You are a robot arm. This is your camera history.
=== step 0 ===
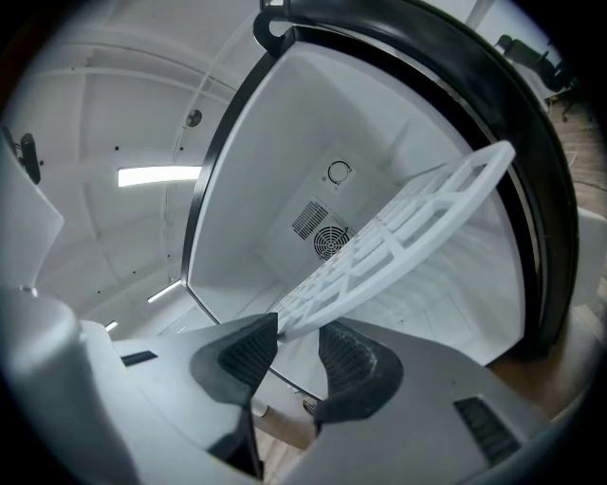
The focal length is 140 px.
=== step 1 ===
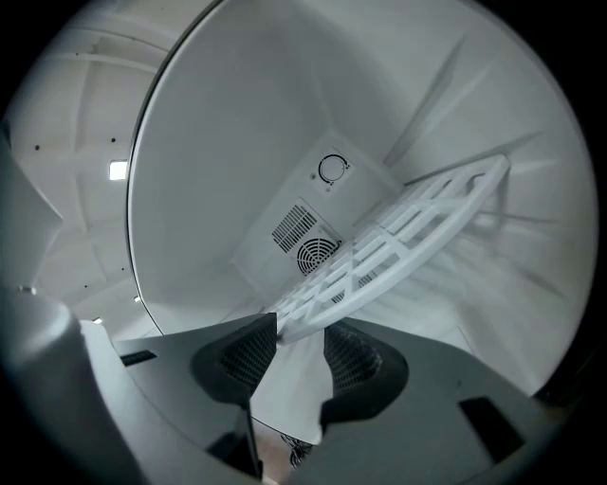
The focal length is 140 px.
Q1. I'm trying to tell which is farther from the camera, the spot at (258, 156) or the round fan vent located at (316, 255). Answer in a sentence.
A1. The round fan vent located at (316, 255) is the farther one.

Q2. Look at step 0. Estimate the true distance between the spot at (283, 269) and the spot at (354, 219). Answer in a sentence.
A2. It's about 8.7 inches.

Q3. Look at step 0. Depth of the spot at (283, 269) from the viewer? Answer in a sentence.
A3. It's 15.0 inches away.

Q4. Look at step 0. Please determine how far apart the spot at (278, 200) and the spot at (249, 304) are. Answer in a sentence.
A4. They're about 8.8 inches apart.

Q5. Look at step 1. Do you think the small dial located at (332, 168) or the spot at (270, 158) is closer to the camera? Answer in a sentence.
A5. The spot at (270, 158) is in front.

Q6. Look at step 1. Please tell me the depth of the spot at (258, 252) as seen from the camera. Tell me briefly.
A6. Close to 11.4 inches.

